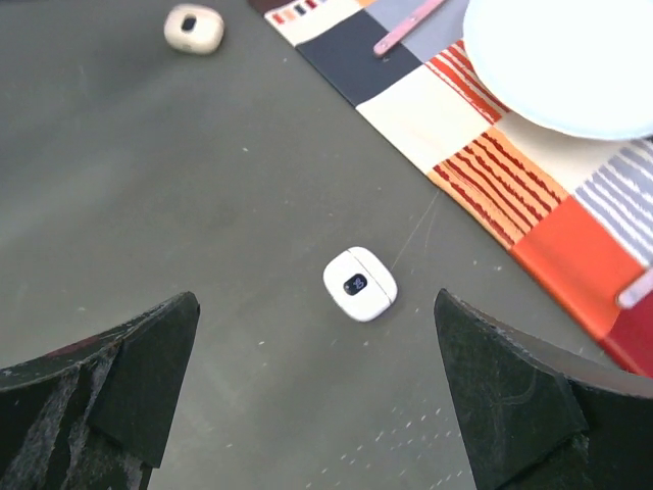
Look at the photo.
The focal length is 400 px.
Work out how far the surface at (161, 228) is from the camera's viewpoint. Measure in cm. Return JSON.
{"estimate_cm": 33.0}

From this vantage point, how far off is the surface at (85, 302)? Measure in cm. Return JSON.
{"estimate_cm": 30.9}

What's the range from the camera to the surface at (560, 188)? Measure in cm. Return JSON.
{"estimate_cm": 34.4}

i need the depth for the surface at (224, 58)
Measure in cm. Return JSON.
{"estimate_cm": 38.8}

